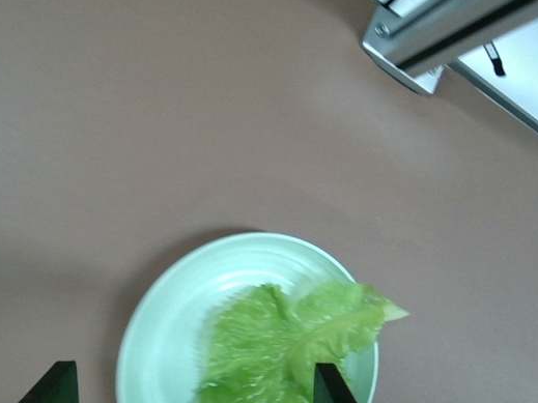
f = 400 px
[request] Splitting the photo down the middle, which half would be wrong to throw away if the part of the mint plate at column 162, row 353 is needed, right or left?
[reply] left
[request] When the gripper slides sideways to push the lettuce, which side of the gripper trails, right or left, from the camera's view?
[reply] left
